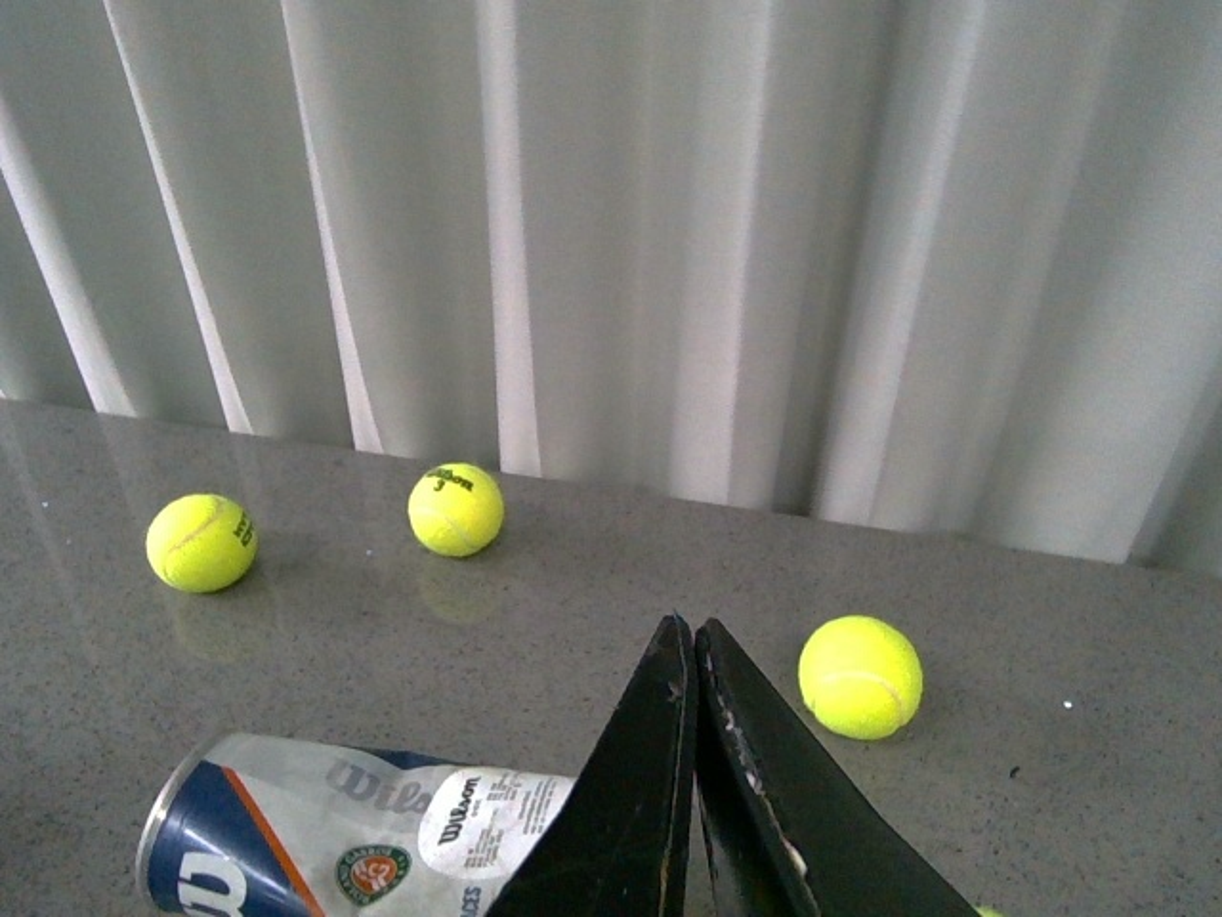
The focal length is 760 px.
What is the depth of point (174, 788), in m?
0.279
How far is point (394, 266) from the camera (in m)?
0.612
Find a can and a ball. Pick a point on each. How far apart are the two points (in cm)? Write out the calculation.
Can: at (325, 839), depth ≈ 27.0 cm
Ball: at (860, 673), depth ≈ 40.9 cm
Gap in the image plane ≈ 23.7 cm
Depth gap = 40.9 − 27.0 = 13.9 cm
Straight-line distance = √(gap in the image plane² + depth gap²) = √(23.7² + 13.9²) = 27.5 cm
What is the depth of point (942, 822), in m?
0.395
